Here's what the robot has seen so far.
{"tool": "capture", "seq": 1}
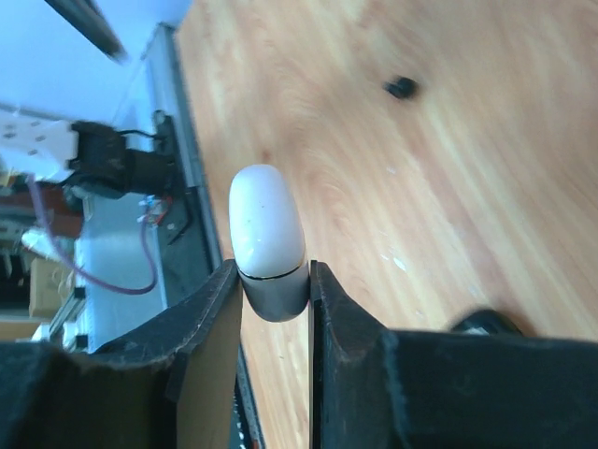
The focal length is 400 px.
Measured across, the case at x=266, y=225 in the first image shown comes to 2.2 centimeters.
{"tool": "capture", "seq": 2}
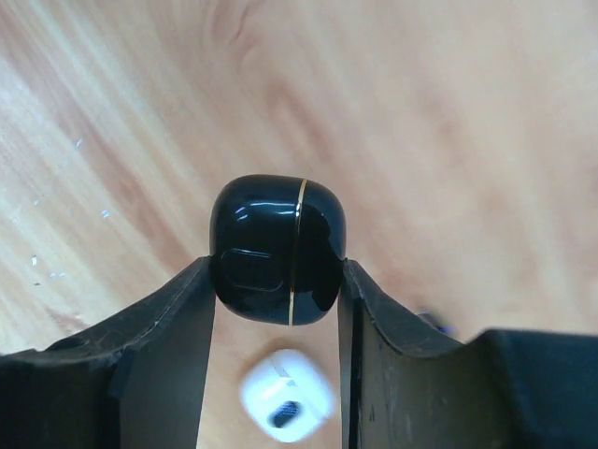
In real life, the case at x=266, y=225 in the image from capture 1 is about 5.1 centimeters long.
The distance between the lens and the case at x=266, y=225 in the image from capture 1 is 11.9 centimeters.
